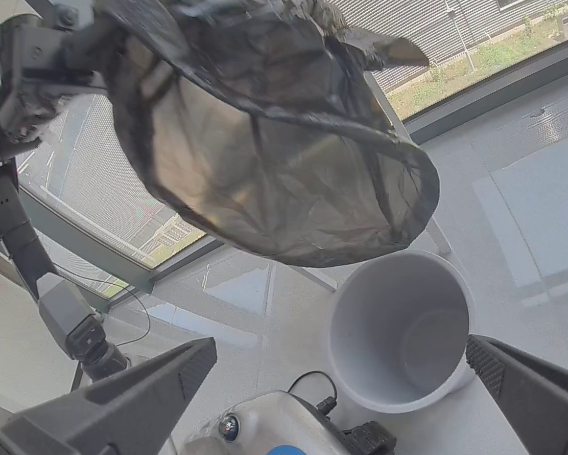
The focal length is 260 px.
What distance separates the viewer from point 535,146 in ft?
1.506

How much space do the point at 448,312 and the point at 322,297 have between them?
1.226 feet

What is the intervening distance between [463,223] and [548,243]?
0.205m

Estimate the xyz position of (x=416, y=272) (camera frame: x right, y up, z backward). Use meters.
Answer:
(0.200, -0.072, -0.370)

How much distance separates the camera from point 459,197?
57.6 centimetres

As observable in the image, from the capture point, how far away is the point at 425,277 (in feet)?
1.210

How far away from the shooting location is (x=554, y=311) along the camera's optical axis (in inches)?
12.02

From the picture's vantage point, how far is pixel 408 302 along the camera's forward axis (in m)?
0.446

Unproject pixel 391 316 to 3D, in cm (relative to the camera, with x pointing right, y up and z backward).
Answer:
(19.5, -17.0, -45.6)

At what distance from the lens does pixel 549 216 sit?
0.378 m

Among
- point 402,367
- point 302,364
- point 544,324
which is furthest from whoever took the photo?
point 302,364

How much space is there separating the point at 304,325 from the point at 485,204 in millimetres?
589

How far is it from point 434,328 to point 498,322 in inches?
5.08

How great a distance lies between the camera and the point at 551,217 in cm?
37.4

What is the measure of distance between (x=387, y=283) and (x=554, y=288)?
33.1 centimetres

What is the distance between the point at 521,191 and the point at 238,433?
2.486ft

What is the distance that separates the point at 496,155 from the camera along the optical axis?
54.2 cm

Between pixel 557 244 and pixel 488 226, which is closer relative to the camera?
pixel 557 244

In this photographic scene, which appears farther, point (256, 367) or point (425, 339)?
point (256, 367)

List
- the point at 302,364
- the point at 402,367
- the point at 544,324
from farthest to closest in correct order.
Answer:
the point at 302,364 → the point at 402,367 → the point at 544,324

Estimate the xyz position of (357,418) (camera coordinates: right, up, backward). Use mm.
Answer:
(142, -423, -493)

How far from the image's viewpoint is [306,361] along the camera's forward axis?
0.675 m

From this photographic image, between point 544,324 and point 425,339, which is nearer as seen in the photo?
point 544,324
